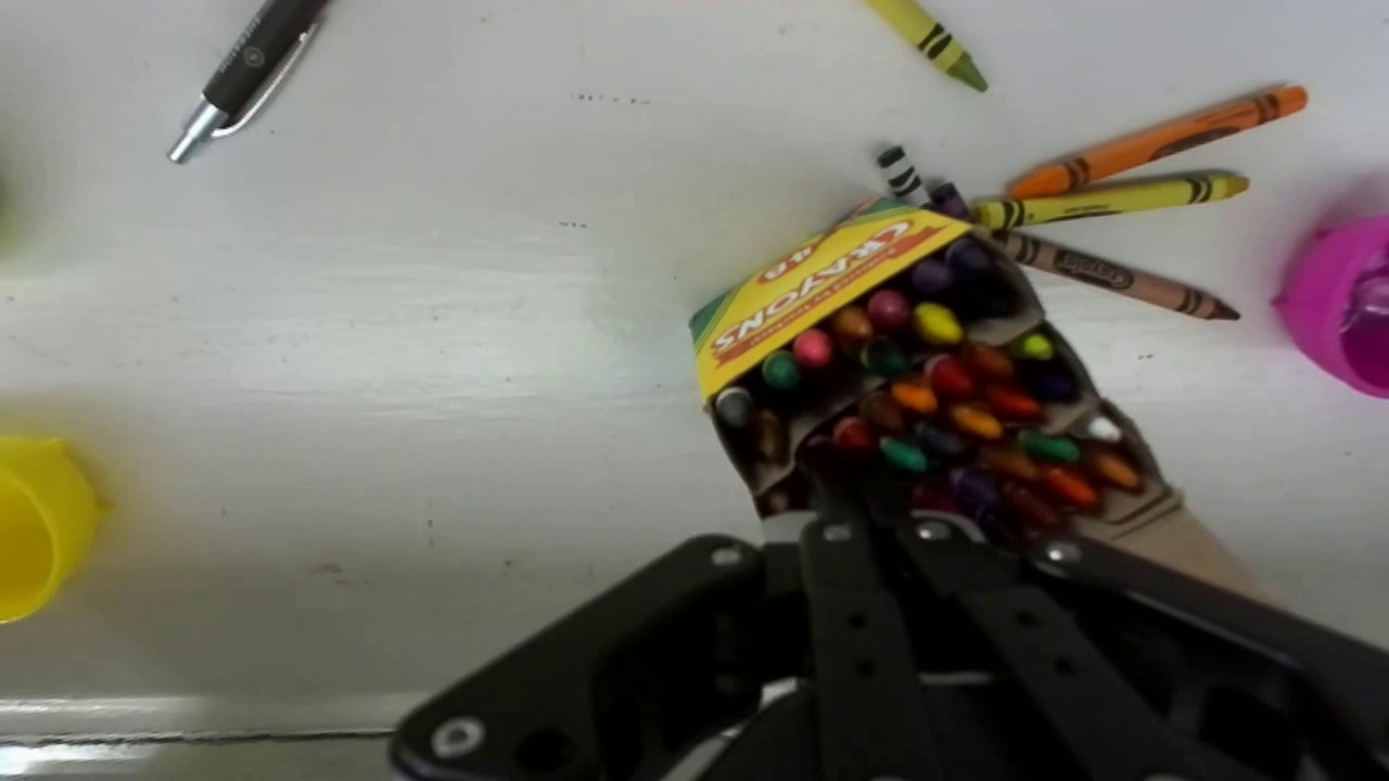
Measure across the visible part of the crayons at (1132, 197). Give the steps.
Real size ≈ 8.7 cm
Edges: (975, 217), (1247, 184)
Apparent size = √((1247 - 975)² + (217 - 184)²) = 274 px
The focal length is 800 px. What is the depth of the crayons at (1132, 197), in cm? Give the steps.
Distance from the camera = focal length · real size / apparent size = 800 · 8.7 / 274 = 25.4 cm
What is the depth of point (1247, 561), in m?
0.308
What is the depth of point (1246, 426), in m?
0.288
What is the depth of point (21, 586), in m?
0.258
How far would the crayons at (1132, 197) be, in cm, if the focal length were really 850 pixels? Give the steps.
Distance from the camera = focal length · real size / apparent size = 850 · 8.7 / 274 = 27.0 cm
